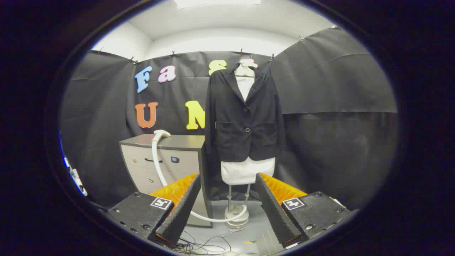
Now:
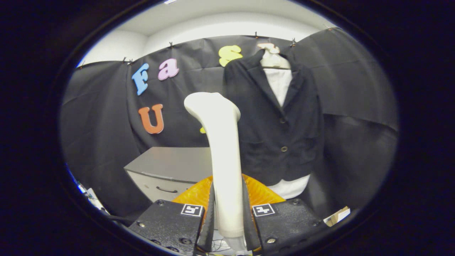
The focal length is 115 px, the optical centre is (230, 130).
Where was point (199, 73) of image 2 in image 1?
[191, 80]
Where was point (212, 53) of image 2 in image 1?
[204, 65]
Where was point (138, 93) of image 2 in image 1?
[138, 90]
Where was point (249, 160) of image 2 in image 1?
[221, 136]
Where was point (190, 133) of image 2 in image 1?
[177, 129]
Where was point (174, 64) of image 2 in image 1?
[172, 71]
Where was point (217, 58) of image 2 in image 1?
[207, 69]
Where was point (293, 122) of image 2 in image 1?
[253, 111]
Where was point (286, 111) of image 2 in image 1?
[248, 103]
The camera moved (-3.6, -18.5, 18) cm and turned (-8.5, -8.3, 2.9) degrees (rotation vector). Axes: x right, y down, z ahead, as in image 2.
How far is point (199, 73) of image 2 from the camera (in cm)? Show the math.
In image 1: (191, 80)
Lens distortion: too large to triangulate
Estimated depth ≈ 78.5 cm
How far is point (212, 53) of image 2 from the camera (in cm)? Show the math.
In image 1: (204, 65)
Lens distortion: too large to triangulate
Estimated depth ≈ 73.2 cm
